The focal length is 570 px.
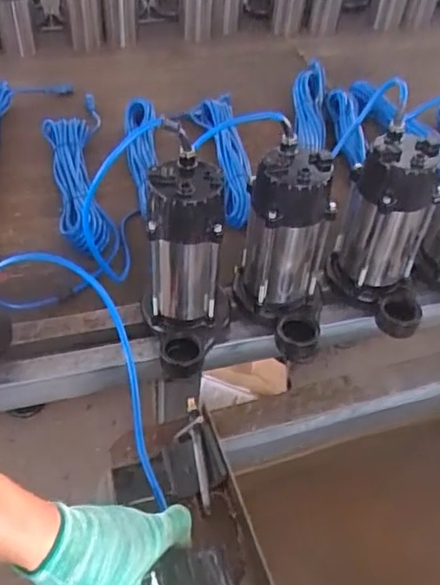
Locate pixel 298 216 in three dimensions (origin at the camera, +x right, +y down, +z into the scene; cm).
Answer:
(9.2, -9.0, 67.1)

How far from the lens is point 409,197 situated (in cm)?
70.3

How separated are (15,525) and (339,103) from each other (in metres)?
0.990

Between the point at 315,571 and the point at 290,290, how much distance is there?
357 millimetres

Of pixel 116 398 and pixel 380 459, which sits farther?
pixel 116 398

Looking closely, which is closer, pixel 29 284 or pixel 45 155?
pixel 29 284

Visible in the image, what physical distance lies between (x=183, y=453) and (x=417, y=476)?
349mm

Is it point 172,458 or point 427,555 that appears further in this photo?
point 427,555

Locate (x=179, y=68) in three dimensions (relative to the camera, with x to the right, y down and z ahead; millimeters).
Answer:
(-95, -531, 1306)

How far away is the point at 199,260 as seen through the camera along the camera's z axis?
67.2 cm

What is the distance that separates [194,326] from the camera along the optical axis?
754 mm

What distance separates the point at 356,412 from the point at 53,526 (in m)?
0.436

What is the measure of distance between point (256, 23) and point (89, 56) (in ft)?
1.475

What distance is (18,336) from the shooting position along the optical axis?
2.496 feet

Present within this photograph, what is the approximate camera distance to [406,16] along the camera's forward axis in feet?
4.778

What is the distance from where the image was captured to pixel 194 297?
0.720m

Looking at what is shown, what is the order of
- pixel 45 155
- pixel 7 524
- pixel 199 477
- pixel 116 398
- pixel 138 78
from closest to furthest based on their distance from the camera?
pixel 7 524, pixel 199 477, pixel 45 155, pixel 138 78, pixel 116 398

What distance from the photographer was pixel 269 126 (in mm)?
1042

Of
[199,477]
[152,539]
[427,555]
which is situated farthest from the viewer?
[427,555]

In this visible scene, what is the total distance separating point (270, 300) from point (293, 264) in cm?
5.8

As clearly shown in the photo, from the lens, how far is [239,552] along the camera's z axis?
588 millimetres

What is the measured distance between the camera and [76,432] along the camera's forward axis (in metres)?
1.585

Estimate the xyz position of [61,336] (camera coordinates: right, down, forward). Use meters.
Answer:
(-0.218, 0.060, 0.768)
